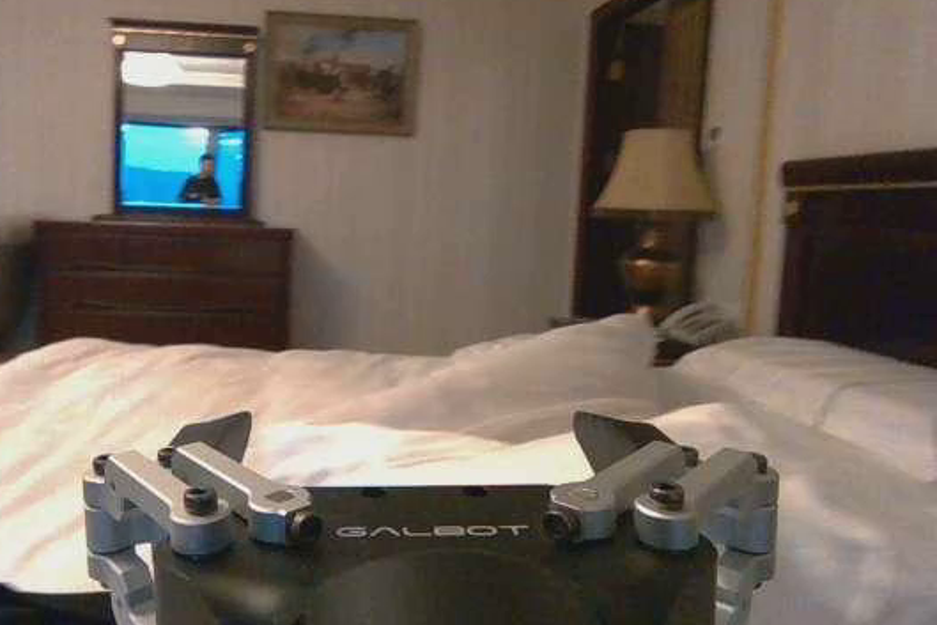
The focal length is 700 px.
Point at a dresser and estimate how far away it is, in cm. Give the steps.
Position in the image: (131, 282)
Edge pixels: (39, 280), (287, 287)
Apparent size = √((287 - 39)² + (287 - 280)²) = 248 px
Real size ≈ 108.8 cm
Distance from the camera = focal length × real size / apparent size = 700 × 108.8 / 248 = 307.1 cm
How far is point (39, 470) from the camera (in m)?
0.94
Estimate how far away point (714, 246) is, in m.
2.55
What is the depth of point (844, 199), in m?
1.91
